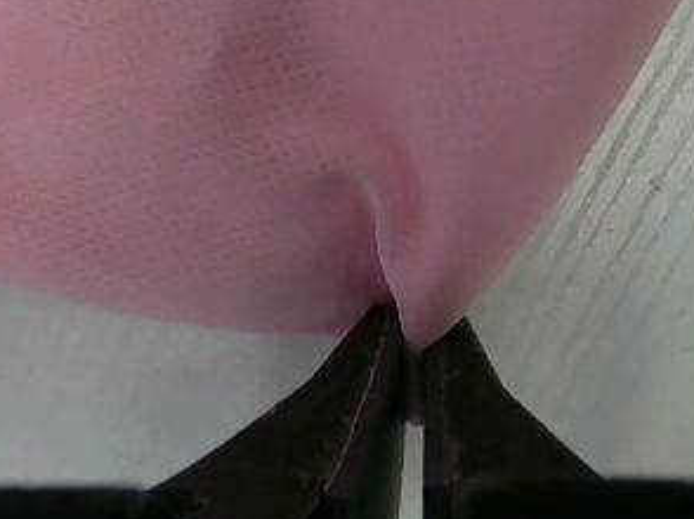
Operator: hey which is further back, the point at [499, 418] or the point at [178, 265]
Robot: the point at [178, 265]
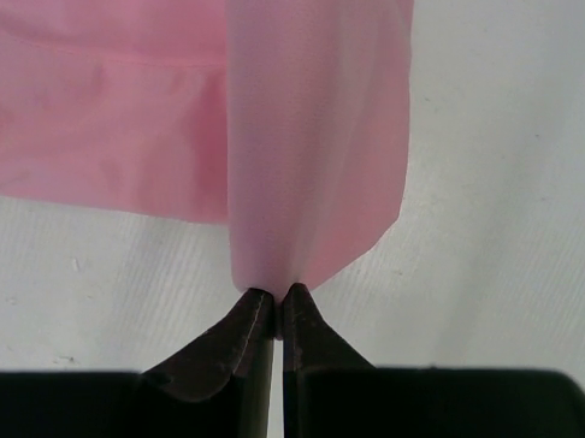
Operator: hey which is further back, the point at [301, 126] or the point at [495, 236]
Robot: the point at [495, 236]
